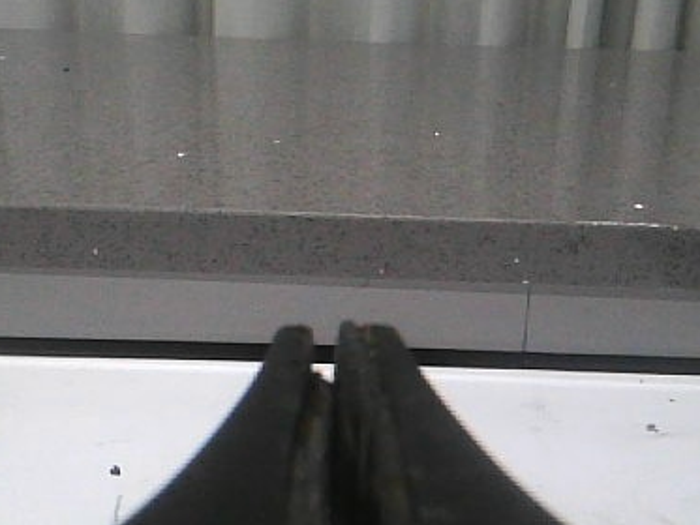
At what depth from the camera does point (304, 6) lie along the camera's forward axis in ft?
3.704

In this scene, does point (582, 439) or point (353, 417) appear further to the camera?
point (582, 439)

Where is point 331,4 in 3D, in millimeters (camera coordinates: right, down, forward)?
(-23, -322, 1127)

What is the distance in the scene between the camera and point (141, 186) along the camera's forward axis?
22.21 inches

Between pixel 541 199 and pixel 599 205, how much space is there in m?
0.034

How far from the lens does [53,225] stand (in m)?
0.531

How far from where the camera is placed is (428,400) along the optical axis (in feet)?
0.333

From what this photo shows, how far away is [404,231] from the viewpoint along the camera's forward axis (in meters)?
0.530

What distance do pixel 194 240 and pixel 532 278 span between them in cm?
19.9

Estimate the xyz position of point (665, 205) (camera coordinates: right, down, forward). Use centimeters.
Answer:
(19.1, -3.5, 56.1)

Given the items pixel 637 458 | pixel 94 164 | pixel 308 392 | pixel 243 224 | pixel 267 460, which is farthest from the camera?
pixel 94 164

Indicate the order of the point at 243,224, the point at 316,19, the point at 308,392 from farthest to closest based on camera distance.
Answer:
the point at 316,19 > the point at 243,224 > the point at 308,392

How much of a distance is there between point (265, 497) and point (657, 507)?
0.407m

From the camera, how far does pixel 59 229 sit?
0.532m

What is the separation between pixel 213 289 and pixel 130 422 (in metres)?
0.094

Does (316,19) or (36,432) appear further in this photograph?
(316,19)

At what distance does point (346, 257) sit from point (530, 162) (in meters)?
0.176

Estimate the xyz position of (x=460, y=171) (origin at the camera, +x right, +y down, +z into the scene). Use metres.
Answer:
(0.074, -0.061, 0.615)

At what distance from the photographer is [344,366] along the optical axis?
117 mm

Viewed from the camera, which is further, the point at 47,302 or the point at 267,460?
the point at 47,302

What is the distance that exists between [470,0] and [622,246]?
65.8 cm

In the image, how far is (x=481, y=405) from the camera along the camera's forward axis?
52.6 cm

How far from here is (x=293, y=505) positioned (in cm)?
8.1
